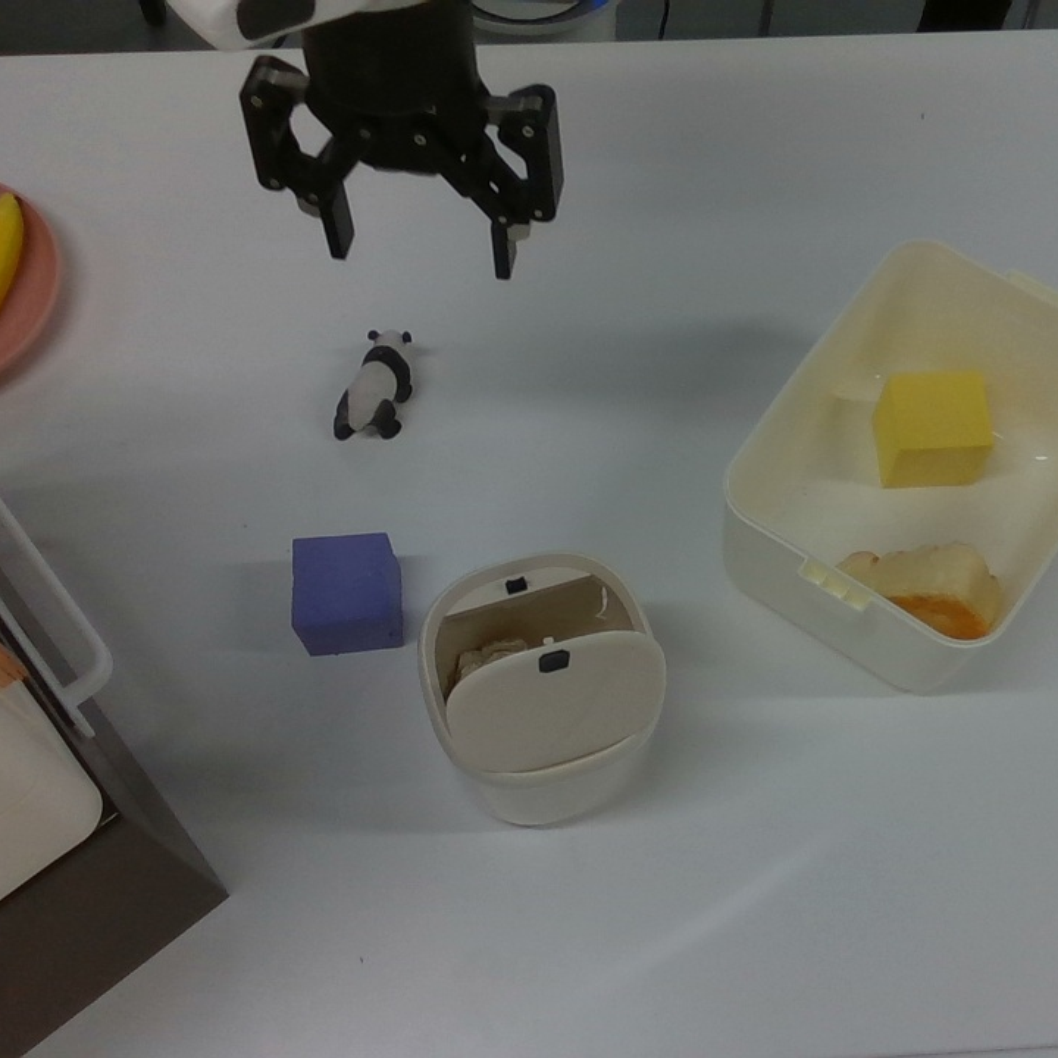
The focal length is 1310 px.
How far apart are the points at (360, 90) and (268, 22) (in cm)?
6.3
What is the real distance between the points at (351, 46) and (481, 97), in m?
0.078
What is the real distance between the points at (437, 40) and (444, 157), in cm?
6.8
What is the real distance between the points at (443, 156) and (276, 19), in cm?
11.9
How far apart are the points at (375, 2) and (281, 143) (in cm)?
13.1
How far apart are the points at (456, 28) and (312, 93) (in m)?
0.085
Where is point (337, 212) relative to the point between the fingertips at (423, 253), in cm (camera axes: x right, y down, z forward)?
-4.1, -1.7, -1.9
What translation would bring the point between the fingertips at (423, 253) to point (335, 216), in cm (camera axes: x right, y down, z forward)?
-4.1, -1.4, -2.1
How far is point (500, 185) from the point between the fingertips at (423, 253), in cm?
6.2
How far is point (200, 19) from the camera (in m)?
0.482
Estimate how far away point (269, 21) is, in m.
0.492
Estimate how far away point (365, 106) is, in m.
0.557
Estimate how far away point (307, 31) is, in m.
0.542
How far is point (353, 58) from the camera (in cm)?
53.8
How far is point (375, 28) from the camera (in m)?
0.526
